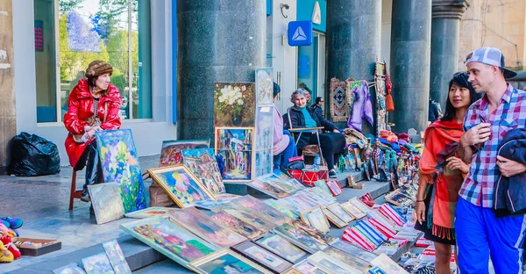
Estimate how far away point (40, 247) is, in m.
3.791
